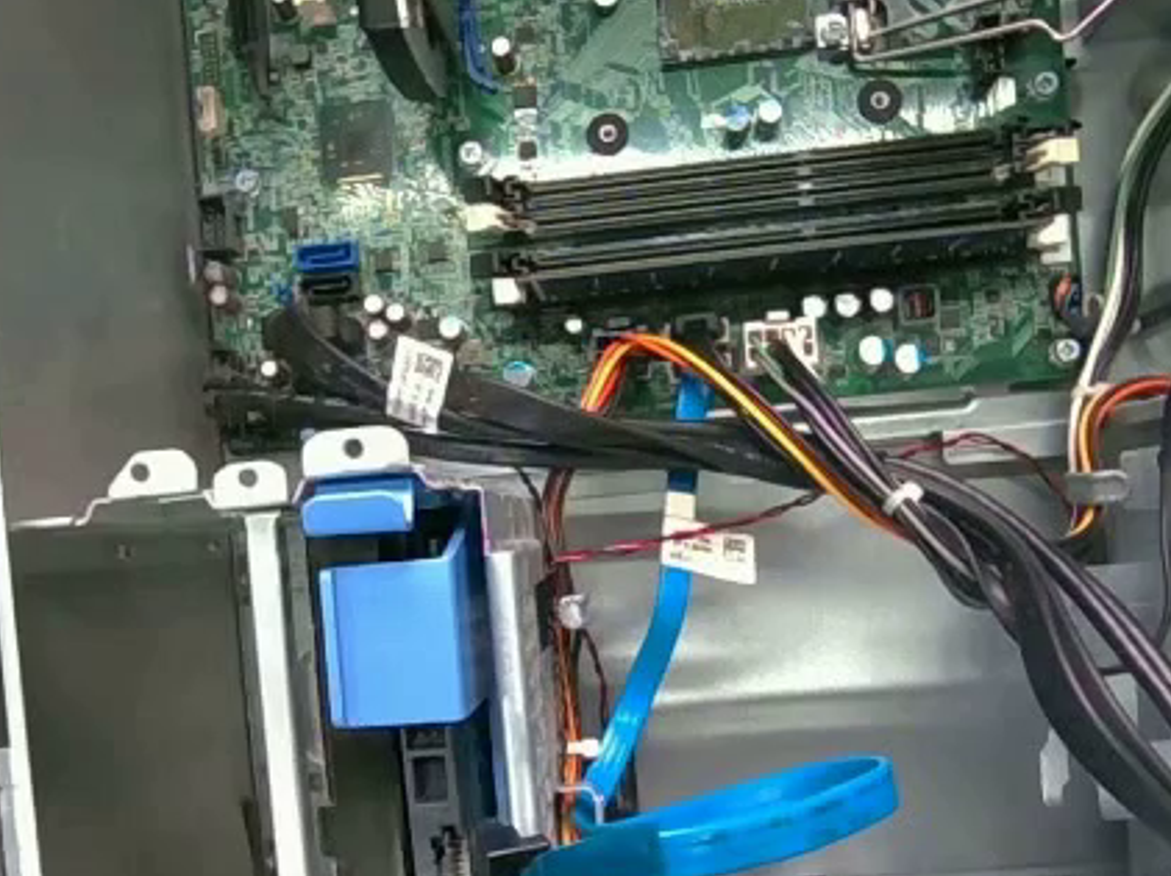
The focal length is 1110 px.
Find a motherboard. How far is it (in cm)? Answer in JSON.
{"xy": [521, 115], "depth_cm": 31.2}
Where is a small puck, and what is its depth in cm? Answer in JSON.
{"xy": [607, 134], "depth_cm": 30.9}
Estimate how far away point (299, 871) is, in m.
0.183
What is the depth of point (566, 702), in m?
0.260
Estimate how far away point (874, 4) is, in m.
0.297
